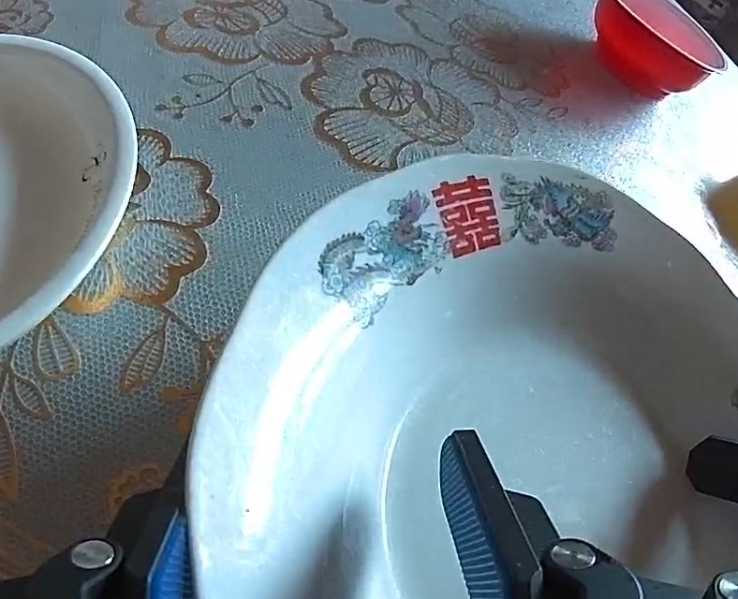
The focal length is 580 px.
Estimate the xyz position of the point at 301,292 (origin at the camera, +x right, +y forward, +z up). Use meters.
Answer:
(-0.014, 0.120, 0.001)

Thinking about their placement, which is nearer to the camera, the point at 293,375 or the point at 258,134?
the point at 293,375

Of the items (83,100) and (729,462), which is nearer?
(729,462)

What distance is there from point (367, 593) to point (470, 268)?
90 millimetres

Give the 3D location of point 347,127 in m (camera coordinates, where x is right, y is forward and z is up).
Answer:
(-0.009, 0.245, 0.075)

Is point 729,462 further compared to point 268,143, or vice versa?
point 268,143

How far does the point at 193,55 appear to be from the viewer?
0.797ft

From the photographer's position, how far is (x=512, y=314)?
0.552ft

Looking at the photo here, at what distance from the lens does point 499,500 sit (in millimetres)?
96

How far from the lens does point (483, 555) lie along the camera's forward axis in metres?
0.088

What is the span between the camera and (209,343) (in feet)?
0.565

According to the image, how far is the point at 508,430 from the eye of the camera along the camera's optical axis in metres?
0.156

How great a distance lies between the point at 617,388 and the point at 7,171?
0.747ft

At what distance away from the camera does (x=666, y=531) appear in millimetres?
158

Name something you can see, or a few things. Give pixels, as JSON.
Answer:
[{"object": "lace-patterned tabletop", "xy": [245, 32]}]

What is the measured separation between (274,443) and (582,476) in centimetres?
10.0

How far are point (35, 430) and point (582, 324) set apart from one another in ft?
0.556

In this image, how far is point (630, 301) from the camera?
180 millimetres
